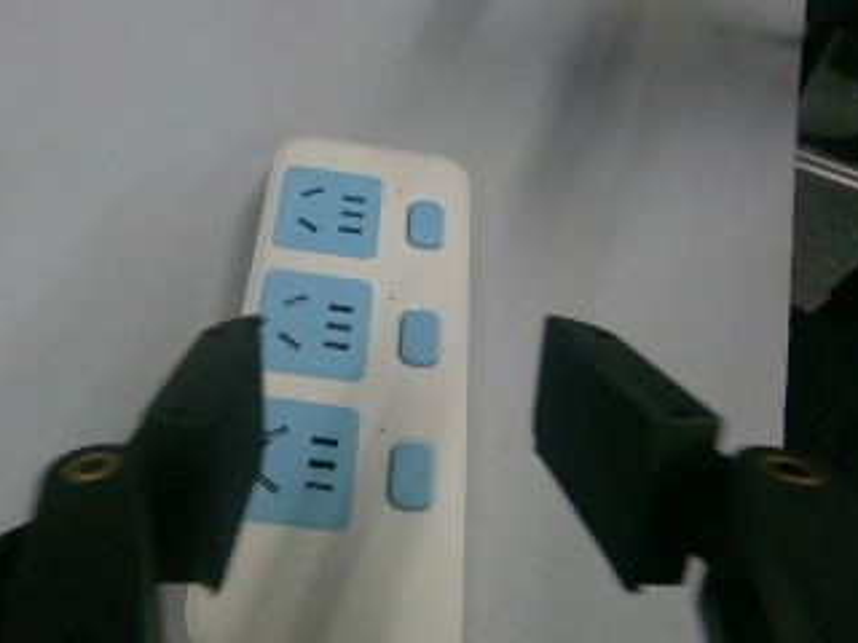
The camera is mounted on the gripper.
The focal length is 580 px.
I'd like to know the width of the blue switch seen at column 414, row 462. 1.2 centimeters.
